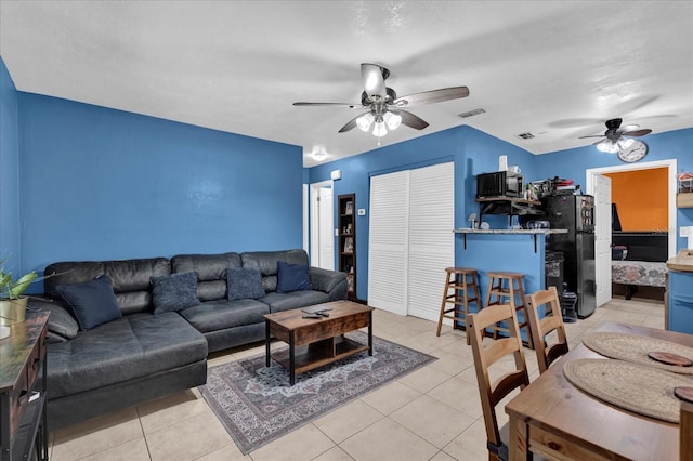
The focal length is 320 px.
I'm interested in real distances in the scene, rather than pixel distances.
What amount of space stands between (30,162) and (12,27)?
1.43 meters

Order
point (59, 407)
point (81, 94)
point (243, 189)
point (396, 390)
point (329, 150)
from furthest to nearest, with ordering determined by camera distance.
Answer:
point (329, 150) > point (243, 189) > point (81, 94) > point (396, 390) > point (59, 407)

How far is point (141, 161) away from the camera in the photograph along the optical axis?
3650mm

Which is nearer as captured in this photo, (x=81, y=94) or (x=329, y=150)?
(x=81, y=94)

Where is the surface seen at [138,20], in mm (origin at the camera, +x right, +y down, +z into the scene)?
(-1329, -1343, 2010)

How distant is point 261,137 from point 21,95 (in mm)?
2459

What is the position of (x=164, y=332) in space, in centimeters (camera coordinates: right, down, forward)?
(-149, 83, 257)

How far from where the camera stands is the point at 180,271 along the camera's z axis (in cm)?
358

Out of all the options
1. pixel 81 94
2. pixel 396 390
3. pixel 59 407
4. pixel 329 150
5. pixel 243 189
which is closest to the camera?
pixel 59 407

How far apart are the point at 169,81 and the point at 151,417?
2.75 m

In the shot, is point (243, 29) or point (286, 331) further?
point (286, 331)

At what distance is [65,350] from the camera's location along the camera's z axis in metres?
2.19

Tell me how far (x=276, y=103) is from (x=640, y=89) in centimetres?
363

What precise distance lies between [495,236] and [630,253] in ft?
11.9

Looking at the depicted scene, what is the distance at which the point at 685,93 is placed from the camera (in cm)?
318

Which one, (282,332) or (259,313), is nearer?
(282,332)

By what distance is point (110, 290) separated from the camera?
296 cm

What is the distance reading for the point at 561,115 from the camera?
3803 millimetres

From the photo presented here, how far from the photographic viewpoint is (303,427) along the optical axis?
2113 millimetres

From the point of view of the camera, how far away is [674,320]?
219 cm

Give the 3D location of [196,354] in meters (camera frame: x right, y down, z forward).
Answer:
(-1.16, 0.96, 2.44)

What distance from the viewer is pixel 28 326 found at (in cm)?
164

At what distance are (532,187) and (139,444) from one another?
5.18 metres
